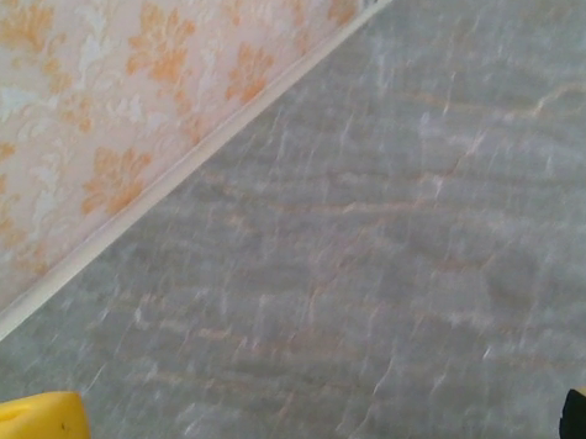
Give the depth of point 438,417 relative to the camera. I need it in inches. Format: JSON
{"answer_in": 6.5}
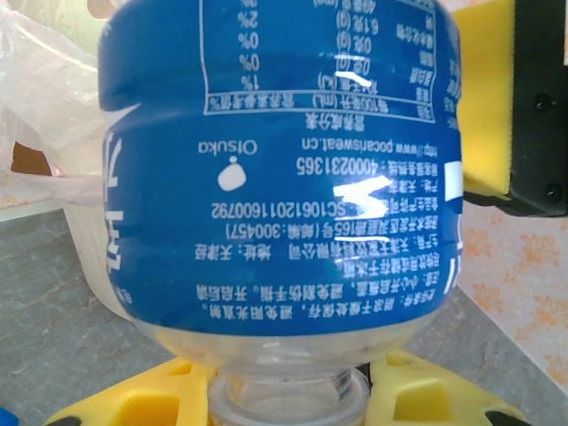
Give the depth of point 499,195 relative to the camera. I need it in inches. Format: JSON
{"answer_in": 4.5}
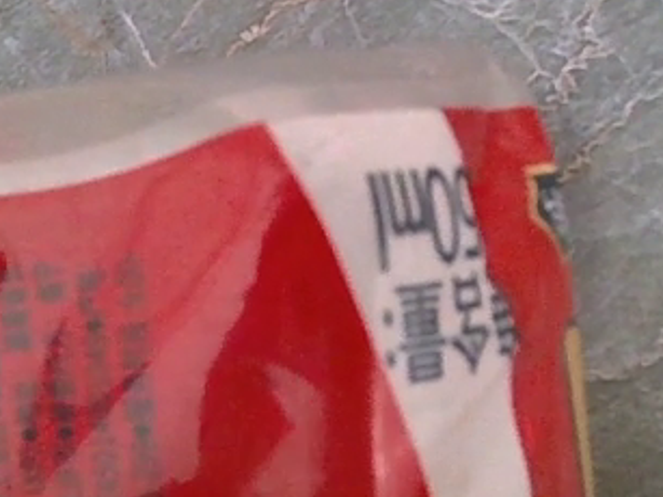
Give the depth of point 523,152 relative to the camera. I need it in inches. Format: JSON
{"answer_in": 2.5}
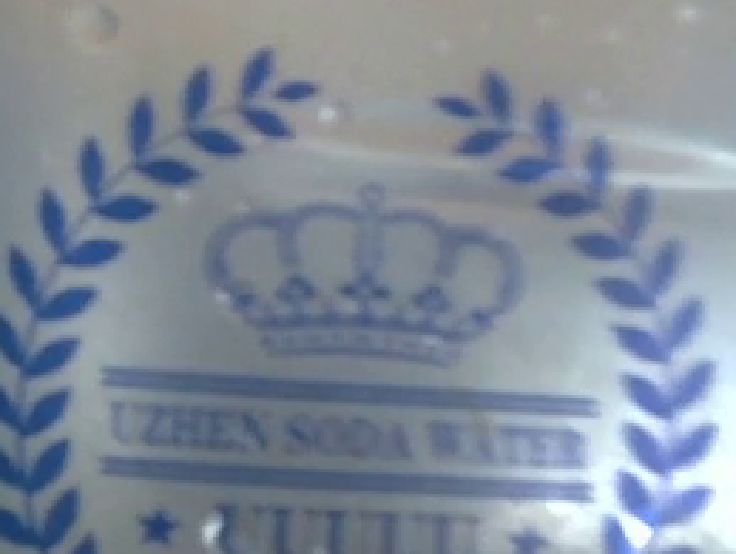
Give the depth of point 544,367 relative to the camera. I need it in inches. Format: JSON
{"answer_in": 2.0}
